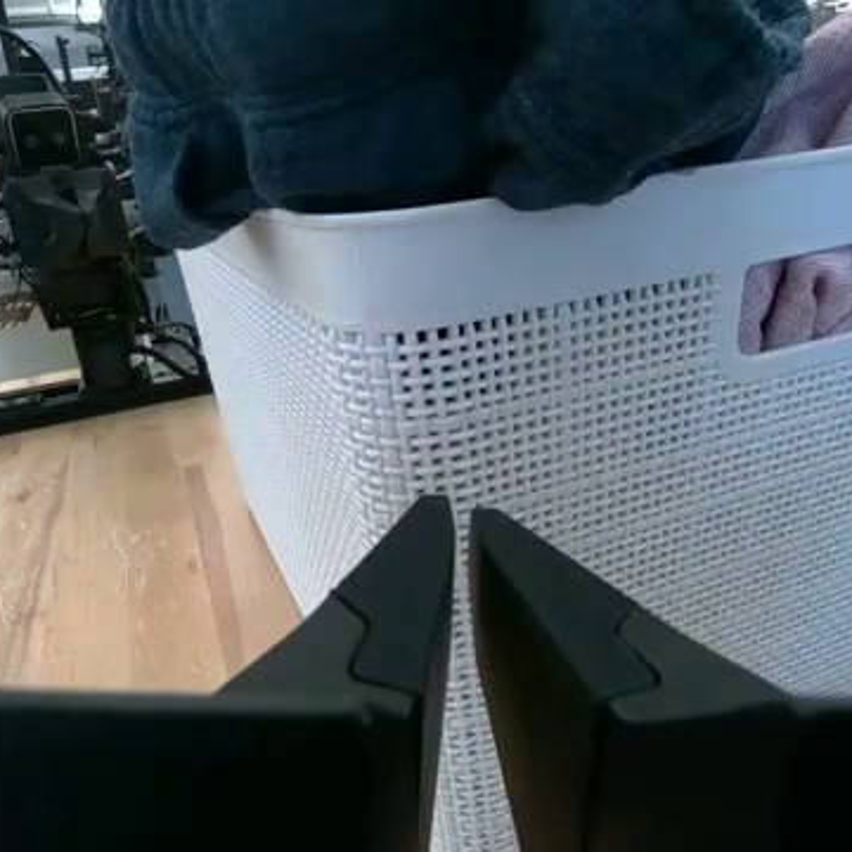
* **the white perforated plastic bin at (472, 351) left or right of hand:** right
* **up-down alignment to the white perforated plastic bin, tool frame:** up by 1.0cm
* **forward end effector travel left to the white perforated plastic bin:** 7.2cm
